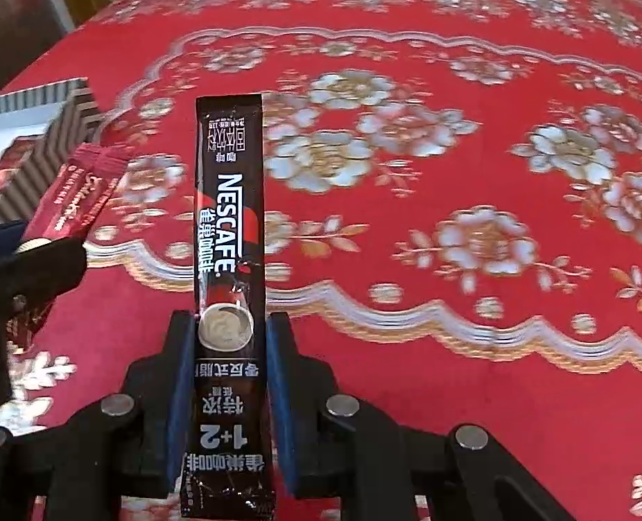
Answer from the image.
Can you measure point (170, 289) to point (86, 72) (mm)? Just the number.
299
Can you measure point (469, 391) to point (231, 352) (mm)? Just the number.
98
Can you measure point (448, 165) to point (561, 226) (mm)? Just the number.
73
Point (170, 289) or point (469, 391), farther from camera?
point (170, 289)
Along the viewing direction, how far away is point (561, 226) (mm)? Just the number.
199
Distance of point (86, 72) from the lens (mm)? Just the number.
348
Give me the range from the camera to point (231, 352). (Unit: mm) Just the number.
114
